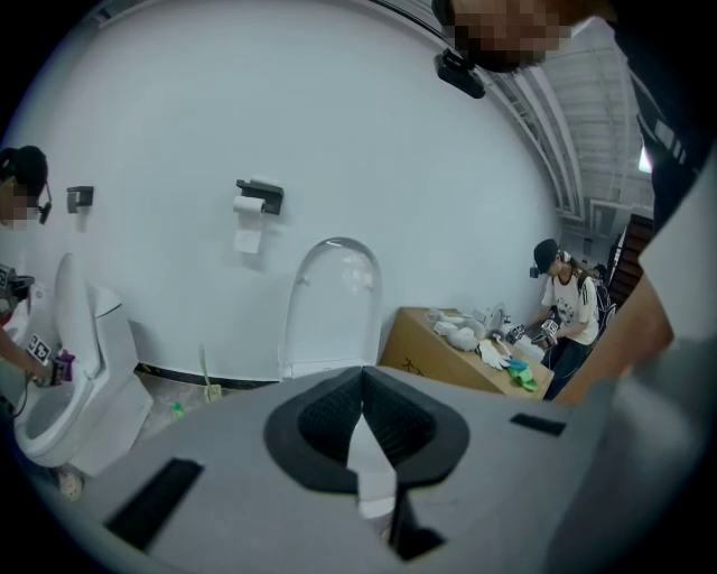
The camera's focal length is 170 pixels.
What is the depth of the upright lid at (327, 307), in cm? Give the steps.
Physical size ≈ 34.5 cm
Opposite edges: (289, 305), (379, 310)
Size in the image = √((379 − 289)² + (310 − 305)²) = 90 px
Depth = focal length × physical size / size in the image = 170 × 34.5 / 90 = 65.2 cm
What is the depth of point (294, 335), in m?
0.555
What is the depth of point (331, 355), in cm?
63.1
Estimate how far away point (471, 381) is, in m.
0.506
